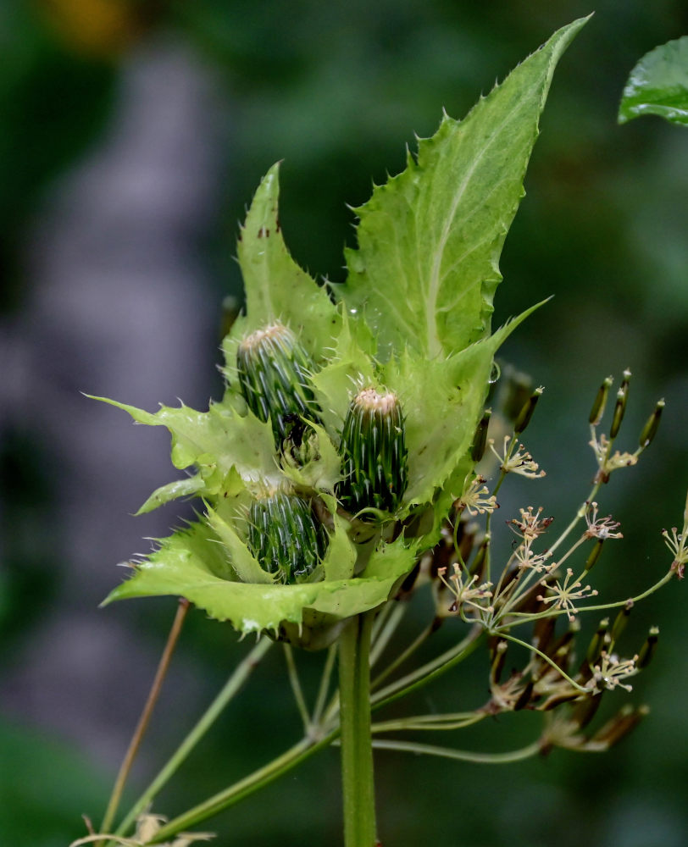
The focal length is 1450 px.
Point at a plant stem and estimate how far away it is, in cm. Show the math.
Location: (144, 715)
Opposite edges: (103, 832), (186, 600)
Apparent size = sqrt((186 - 103)**2 + (832 - 600)**2) = 246 px
Actual size ~ 4.6 cm
Distance = focal length * actual size / apparent size = 1450 * 4.6 / 246 = 27.1 cm
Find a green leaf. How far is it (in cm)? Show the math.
Location: (450, 219)
Opposite edges: (381, 354), (582, 19)
Apparent size = sqrt((582 - 381)**2 + (354 - 19)**2) = 391 px
Actual size ~ 6.4 cm
Distance = focal length * actual size / apparent size = 1450 * 6.4 / 391 = 23.7 cm
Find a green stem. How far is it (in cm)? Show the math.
Location: (198, 731)
Opposite edges: (119, 834), (268, 639)
Apparent size = sqrt((268 - 119)**2 + (834 - 639)**2) = 245 px
Actual size ~ 4.8 cm
Distance = focal length * actual size / apparent size = 1450 * 4.8 / 245 = 28.4 cm
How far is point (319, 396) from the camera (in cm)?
23.4
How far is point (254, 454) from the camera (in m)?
0.24
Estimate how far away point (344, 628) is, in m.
0.23
